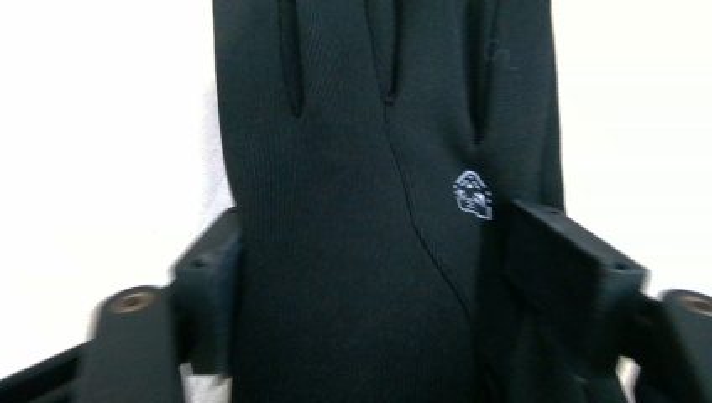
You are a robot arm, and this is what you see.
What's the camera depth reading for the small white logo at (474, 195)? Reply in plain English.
Roughly 9.6 cm from the viewpoint.
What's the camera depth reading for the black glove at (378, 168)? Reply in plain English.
Roughly 9.2 cm from the viewpoint.
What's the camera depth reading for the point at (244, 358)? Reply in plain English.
Roughly 8.1 cm from the viewpoint.
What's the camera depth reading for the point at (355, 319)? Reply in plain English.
Roughly 8.4 cm from the viewpoint.
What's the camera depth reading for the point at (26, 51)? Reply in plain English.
Roughly 12.3 cm from the viewpoint.
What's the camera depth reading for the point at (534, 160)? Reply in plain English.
Roughly 9.6 cm from the viewpoint.
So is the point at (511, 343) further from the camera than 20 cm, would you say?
no
